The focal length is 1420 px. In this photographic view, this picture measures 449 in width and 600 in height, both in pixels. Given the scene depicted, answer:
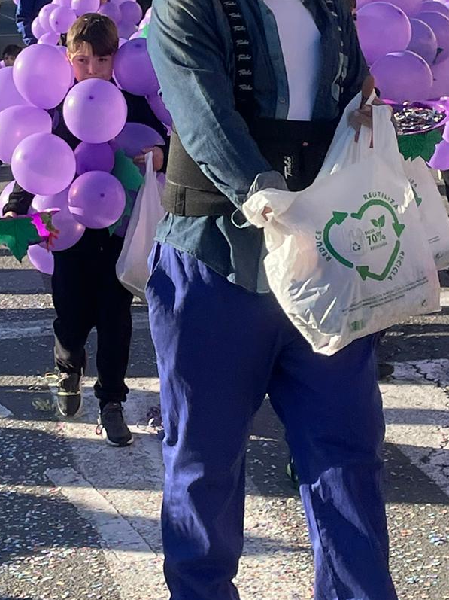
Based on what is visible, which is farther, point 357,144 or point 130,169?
point 130,169

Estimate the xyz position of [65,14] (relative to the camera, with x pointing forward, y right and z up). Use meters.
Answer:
(7.63, -0.87, 1.56)

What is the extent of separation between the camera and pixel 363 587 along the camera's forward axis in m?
3.40

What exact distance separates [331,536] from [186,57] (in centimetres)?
118

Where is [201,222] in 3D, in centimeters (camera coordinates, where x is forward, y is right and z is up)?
(343, -5, 19)

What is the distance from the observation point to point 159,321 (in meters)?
3.52

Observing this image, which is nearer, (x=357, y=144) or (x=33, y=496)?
(x=357, y=144)

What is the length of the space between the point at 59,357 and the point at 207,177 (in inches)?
99.7

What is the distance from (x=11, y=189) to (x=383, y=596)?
2.89 metres

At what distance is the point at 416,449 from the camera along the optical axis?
5509mm

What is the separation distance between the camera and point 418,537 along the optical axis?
4582 mm

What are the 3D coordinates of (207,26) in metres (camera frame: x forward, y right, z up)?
(3.31, -0.04, 0.64)

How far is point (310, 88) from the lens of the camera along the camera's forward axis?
341 centimetres

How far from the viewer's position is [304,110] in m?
3.41

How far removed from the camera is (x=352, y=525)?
3.41 meters

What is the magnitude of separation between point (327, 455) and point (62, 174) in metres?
2.37

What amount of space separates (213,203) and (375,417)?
64 centimetres

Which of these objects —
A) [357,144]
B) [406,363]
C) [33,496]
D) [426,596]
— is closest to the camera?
[357,144]

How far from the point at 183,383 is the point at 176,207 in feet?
1.42

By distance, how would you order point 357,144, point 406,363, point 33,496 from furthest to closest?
point 406,363 > point 33,496 > point 357,144

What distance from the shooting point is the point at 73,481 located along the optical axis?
5.09 metres

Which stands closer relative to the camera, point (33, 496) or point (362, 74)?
point (362, 74)

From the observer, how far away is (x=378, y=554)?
3.42 m
